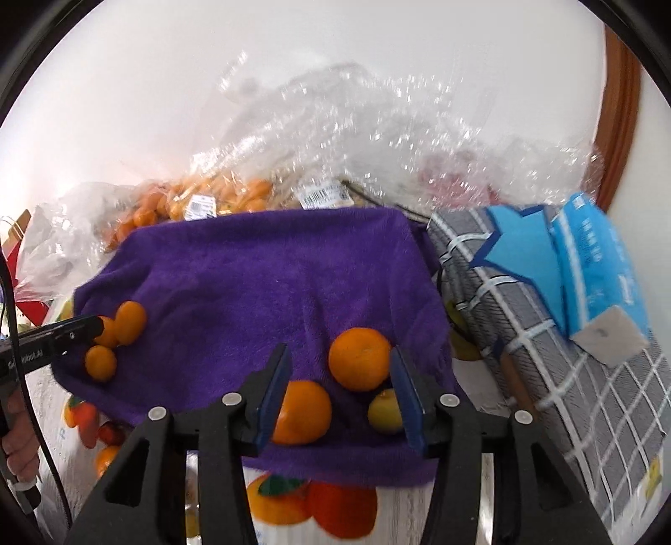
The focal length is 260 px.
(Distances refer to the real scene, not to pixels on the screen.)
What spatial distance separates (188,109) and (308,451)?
435mm

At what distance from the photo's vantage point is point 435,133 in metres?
0.265

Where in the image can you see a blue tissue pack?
(595,268)

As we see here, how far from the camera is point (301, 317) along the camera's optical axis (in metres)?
0.198

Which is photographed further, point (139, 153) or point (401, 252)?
point (139, 153)

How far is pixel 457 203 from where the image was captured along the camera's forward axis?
9.66 inches

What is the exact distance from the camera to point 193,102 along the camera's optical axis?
26.1 cm

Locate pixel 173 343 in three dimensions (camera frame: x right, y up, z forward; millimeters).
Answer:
(-143, -50, 185)

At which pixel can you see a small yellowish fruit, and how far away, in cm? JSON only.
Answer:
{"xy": [385, 411], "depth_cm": 13.1}

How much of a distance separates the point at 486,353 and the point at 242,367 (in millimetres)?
179

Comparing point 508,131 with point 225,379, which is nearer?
point 225,379

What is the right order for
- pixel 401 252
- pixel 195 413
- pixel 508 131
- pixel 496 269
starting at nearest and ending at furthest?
pixel 195 413
pixel 496 269
pixel 401 252
pixel 508 131

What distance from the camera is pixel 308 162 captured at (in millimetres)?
279

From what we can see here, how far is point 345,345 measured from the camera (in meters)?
0.153

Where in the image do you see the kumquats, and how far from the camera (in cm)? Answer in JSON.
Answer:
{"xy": [131, 321], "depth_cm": 17.4}

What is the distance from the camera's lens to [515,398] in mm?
132

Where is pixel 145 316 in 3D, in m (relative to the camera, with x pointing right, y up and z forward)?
(-0.186, -0.030, 0.195)

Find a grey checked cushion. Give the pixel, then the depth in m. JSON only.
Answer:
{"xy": [545, 335], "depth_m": 0.131}

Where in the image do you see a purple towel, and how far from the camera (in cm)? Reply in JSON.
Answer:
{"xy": [268, 268], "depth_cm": 23.5}

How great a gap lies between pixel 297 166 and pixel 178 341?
0.230 meters

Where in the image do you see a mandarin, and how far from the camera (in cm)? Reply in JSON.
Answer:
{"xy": [360, 359], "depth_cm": 14.7}

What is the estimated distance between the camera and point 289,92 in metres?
0.258

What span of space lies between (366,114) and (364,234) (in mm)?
164
